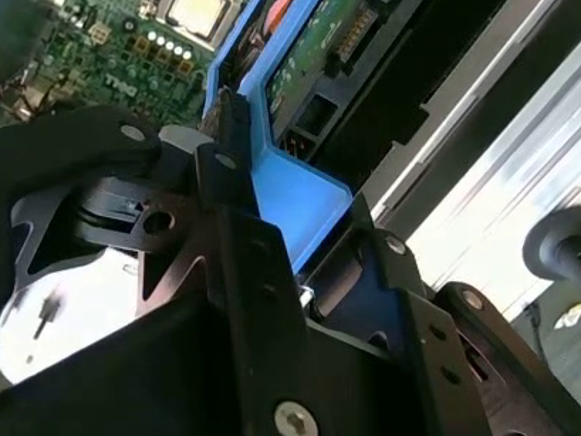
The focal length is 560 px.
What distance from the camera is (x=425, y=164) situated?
309 millimetres

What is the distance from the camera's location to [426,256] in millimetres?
555

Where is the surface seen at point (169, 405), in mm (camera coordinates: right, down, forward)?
(-14, 22, 67)

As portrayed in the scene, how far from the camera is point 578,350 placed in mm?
1832

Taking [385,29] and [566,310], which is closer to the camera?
[385,29]

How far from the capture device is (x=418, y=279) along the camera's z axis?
0.402 ft

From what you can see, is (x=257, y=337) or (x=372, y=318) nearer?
(x=257, y=337)

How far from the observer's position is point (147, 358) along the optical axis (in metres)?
0.071

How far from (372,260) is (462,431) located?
46 millimetres

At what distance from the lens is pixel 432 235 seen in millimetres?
542

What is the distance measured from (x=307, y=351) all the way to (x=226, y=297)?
0.013 metres

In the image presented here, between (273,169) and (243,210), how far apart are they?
0.027 meters

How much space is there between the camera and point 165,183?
105 millimetres

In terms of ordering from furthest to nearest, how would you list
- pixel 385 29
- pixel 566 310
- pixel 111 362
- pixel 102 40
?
pixel 566 310
pixel 102 40
pixel 385 29
pixel 111 362

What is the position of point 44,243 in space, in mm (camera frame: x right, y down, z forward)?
(-43, 5, 95)

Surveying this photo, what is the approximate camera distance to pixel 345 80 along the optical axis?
0.129 meters

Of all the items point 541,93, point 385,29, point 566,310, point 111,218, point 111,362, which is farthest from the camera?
point 566,310

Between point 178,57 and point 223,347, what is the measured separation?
381 mm

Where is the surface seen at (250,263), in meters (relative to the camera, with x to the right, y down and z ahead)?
(-0.006, 0.007, 0.087)

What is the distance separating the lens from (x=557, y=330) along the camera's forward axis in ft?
5.853

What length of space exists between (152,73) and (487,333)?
1.205 ft

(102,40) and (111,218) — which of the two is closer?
(111,218)

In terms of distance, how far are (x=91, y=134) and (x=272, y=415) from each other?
6.0 centimetres
